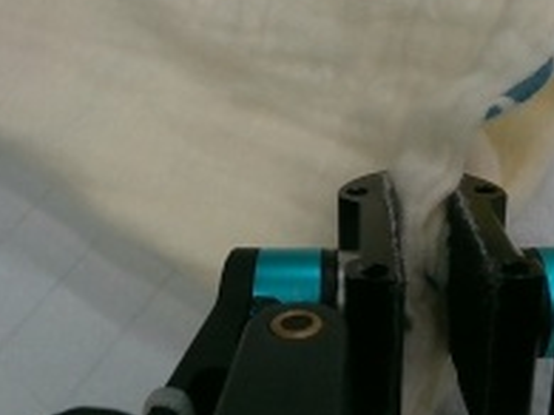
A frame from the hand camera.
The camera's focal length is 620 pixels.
The distance separating the surface at (24, 225) and the surface at (15, 83) is roughly 1.3 in.
Relative to the camera, the surface at (390, 297) sits at a depth of 2.9 in.
The surface at (166, 4) lies at a distance from the surface at (228, 206) of about 2.2 in.
The depth at the surface at (228, 206) is 4.4 in.
The surface at (325, 197) has a depth from the camera of 4.3 in.
